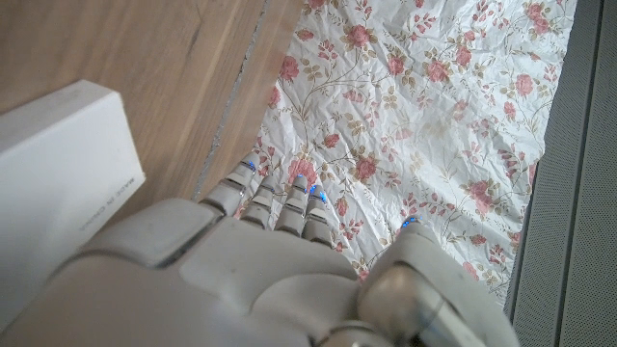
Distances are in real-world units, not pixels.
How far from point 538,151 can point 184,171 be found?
0.919m

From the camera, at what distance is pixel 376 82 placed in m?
0.588

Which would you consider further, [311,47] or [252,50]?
[311,47]

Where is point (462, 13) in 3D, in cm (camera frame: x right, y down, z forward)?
(42.9, -44.1, 61.7)

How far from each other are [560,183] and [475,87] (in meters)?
1.072

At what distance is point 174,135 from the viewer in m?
0.183

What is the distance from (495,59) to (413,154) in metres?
0.375

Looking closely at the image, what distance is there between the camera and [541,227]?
1.184 m

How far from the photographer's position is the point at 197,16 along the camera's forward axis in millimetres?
162

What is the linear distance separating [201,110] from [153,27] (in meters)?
0.093

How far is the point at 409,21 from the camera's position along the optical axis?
23.33 inches

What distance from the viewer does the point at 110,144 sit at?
0.104m

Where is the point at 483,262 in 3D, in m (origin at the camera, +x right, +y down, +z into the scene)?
(0.498, 0.220, 0.627)

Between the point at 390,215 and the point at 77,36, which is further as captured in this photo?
the point at 390,215

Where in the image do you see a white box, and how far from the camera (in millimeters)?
(58, 165), 84 millimeters

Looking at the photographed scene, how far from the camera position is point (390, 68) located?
594 millimetres

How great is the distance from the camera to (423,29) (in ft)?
1.958

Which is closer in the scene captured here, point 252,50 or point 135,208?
point 135,208
